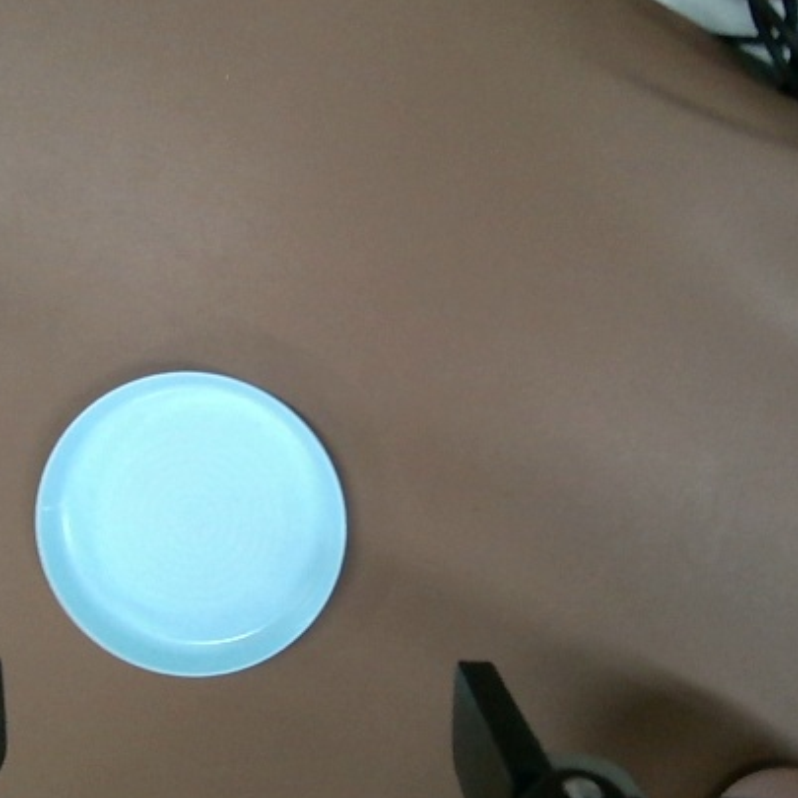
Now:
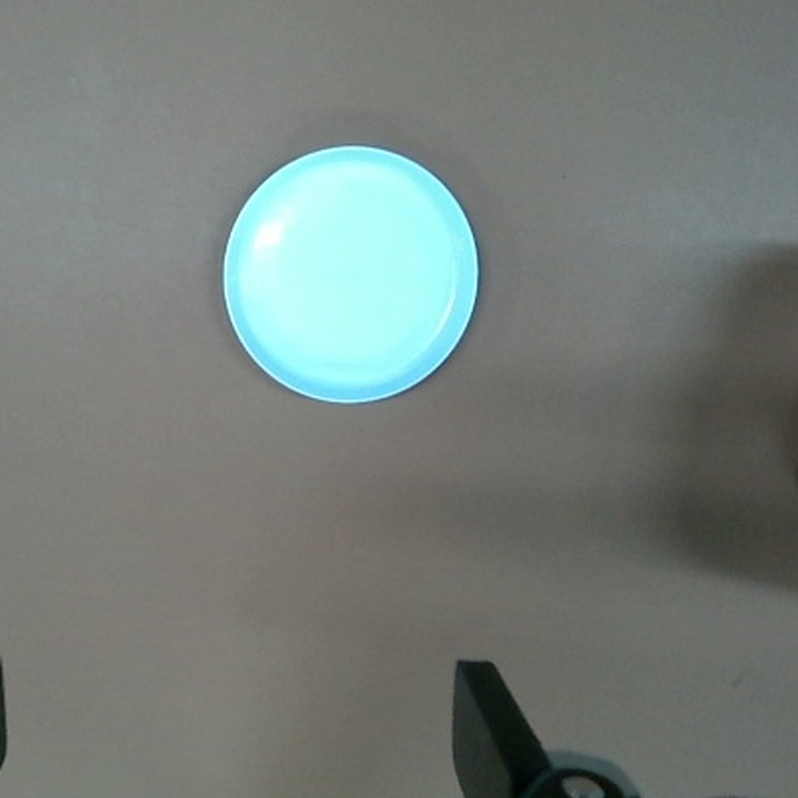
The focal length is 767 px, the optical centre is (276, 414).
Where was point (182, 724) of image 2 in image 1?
out of view
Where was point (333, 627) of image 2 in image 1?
out of view
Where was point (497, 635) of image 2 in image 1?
out of view
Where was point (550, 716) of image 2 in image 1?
out of view
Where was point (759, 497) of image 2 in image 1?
out of view
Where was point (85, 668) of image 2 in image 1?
out of view
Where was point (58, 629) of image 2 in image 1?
out of view
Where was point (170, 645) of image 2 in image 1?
out of view
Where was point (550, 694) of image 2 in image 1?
out of view
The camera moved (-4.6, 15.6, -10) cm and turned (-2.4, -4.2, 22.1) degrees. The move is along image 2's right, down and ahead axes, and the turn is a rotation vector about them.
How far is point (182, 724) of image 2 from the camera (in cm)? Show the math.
Match in image 1: out of view, so can't triangulate
Depth by eye ≈ 65.7 cm
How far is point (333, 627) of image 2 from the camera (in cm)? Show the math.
Match in image 1: out of view, so can't triangulate
Depth by eye ≈ 63.0 cm
